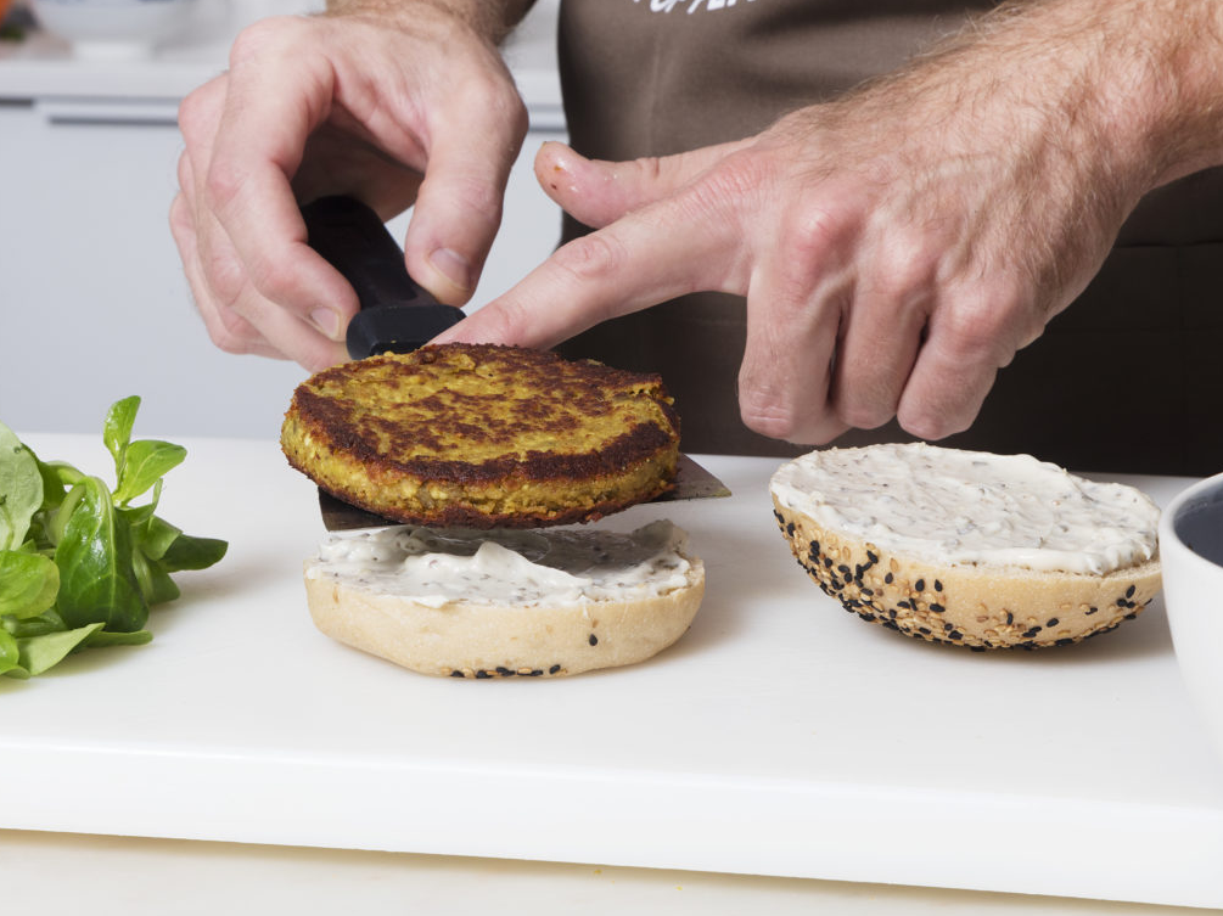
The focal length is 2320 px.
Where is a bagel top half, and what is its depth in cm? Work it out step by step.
Pixel: (970, 543)
Opposite edges: (775, 510), (1160, 574)
Size in pixels = sqrt((1160 - 775)^2 + (574 - 510)^2) = 390 px
Real size ≈ 10.4 cm
Depth = focal length * real size / size in pixels = 2320 * 10.4 / 390 = 61.9 cm
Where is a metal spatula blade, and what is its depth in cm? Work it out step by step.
Pixel: (682, 490)
Opposite edges: (323, 516), (725, 484)
Size in pixels = sqrt((725 - 323)^2 + (516 - 484)^2) = 403 px
Real size ≈ 11.1 cm
Depth = focal length * real size / size in pixels = 2320 * 11.1 / 403 = 63.9 cm
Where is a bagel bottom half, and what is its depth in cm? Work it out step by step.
Pixel: (505, 629)
Opposite edges: (312, 619), (685, 629)
Size in pixels = sqrt((685 - 312)^2 + (629 - 619)^2) = 373 px
Real size ≈ 9.6 cm
Depth = focal length * real size / size in pixels = 2320 * 9.6 / 373 = 59.7 cm
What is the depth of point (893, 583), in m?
0.60
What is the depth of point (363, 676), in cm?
59.7
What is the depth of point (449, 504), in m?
0.59
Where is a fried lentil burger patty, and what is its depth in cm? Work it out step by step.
Pixel: (483, 438)
Opposite edges: (281, 428), (675, 443)
Size in pixels = sqrt((675 - 281)^2 + (443 - 428)^2) = 394 px
Real size ≈ 10.5 cm
Depth = focal length * real size / size in pixels = 2320 * 10.5 / 394 = 61.8 cm
